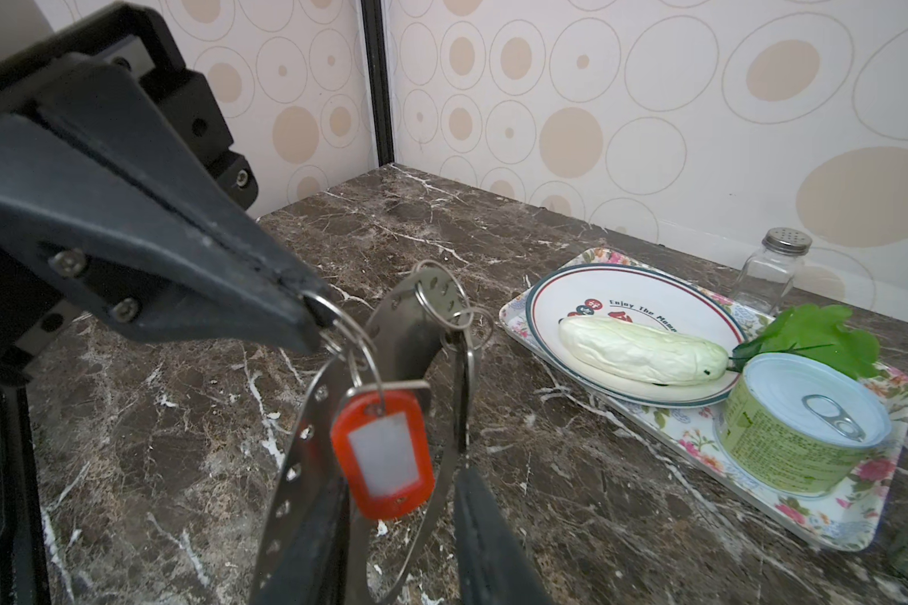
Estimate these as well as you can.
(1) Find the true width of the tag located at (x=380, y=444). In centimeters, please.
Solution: 2.2
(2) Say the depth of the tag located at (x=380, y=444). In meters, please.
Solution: 0.088
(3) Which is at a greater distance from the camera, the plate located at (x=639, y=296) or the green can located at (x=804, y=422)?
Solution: plate
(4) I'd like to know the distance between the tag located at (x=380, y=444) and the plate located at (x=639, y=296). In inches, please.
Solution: 17.7
